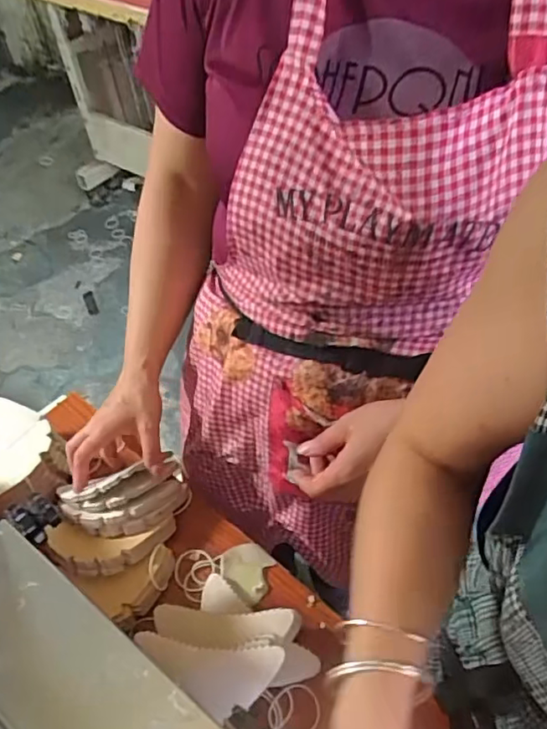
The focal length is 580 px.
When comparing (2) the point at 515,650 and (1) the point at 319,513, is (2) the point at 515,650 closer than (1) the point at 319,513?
Yes

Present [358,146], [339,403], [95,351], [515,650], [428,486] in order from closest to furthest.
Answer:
1. [515,650]
2. [428,486]
3. [358,146]
4. [339,403]
5. [95,351]

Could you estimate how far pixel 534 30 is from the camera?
412 mm

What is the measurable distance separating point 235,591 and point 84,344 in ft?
5.520

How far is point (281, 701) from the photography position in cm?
54.8

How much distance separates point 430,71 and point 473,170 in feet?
0.275

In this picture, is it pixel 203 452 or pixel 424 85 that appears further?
pixel 203 452

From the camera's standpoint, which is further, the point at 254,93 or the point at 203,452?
the point at 203,452

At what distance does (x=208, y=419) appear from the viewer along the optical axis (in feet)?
2.171

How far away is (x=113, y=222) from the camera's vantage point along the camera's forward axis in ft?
8.816

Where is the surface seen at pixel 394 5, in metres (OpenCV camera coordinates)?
(0.083, -0.239, 0.455)

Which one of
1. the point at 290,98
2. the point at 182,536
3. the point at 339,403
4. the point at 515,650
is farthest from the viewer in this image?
the point at 182,536

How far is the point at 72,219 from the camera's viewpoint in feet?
9.006

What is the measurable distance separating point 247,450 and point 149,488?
12.6 centimetres

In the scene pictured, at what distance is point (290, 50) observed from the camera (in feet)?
1.538

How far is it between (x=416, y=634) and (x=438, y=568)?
41 millimetres

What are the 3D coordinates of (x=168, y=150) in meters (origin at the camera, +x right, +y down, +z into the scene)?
(-0.107, -0.207, 0.638)

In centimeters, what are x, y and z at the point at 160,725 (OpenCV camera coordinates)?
(-8.0, 25.4, 36.8)

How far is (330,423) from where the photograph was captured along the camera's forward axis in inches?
21.95

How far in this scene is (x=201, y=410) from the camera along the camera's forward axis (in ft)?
2.238

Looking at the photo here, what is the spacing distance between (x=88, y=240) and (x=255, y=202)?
2.294m

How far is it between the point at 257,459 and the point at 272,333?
0.556 ft

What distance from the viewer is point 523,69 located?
1.357 feet
